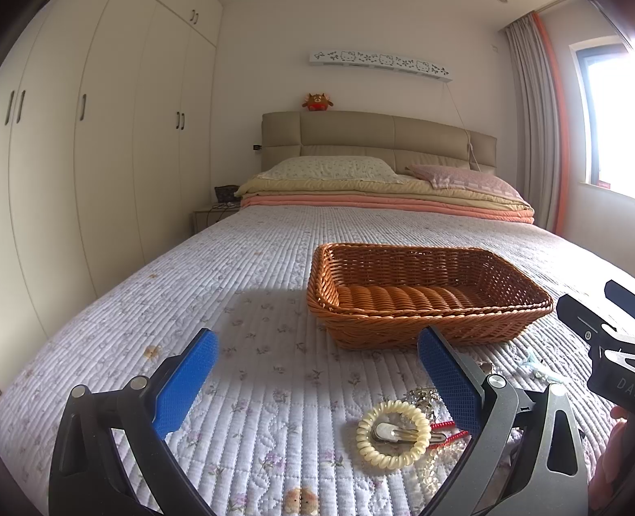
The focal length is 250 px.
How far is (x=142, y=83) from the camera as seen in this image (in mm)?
864

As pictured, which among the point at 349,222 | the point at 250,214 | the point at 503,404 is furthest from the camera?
the point at 250,214

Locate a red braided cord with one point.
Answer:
(449, 430)

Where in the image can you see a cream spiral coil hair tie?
(394, 434)

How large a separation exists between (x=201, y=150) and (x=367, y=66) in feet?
4.87

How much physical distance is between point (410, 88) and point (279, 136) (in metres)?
1.13

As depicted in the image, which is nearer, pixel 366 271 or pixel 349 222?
pixel 366 271

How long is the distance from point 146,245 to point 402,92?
210.8 centimetres

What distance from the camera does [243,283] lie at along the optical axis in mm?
375

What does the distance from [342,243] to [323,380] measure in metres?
0.21

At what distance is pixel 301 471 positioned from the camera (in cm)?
11.7

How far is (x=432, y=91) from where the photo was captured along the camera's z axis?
1551 millimetres

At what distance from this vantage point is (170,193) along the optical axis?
138.3 cm

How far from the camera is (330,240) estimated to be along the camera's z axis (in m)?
0.61

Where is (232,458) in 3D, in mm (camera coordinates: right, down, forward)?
(-58, 135, 121)

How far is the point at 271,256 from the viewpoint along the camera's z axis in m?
0.50

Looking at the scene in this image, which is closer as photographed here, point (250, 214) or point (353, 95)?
point (250, 214)

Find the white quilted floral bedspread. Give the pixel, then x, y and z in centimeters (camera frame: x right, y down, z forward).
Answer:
[246, 268], at (-12.6, 1.9, 43.1)

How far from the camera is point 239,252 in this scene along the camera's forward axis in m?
0.52

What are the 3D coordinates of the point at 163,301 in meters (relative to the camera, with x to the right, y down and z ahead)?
(-0.223, 0.063, 0.308)

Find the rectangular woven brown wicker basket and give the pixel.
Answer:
[424,317]
